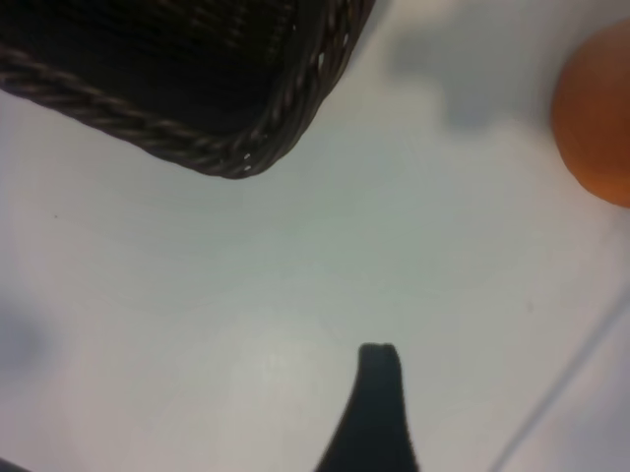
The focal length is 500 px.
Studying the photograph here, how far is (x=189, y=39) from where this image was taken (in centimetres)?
20.5

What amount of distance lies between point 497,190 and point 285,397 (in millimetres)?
121

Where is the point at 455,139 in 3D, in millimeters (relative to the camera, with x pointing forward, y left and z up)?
(205, -56, 35)

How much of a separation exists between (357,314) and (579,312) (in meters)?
0.087

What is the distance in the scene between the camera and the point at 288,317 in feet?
0.688

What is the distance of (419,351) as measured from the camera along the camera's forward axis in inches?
8.12

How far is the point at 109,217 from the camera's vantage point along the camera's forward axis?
8.49 inches

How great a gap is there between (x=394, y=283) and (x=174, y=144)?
0.338 ft

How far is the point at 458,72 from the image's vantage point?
8.09 inches

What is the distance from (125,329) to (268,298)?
6.2cm

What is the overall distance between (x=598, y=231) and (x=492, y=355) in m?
0.064

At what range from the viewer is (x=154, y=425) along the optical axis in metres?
0.213

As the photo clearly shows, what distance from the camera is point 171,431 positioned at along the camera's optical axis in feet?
0.698

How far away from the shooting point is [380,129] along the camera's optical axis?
0.207m

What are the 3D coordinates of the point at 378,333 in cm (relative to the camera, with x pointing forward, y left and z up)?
(20.8, -2.5, -4.5)

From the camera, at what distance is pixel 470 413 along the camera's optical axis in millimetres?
205

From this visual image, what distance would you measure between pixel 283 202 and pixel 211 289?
0.048 meters

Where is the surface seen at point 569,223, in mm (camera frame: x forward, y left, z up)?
(202, -100, 1)
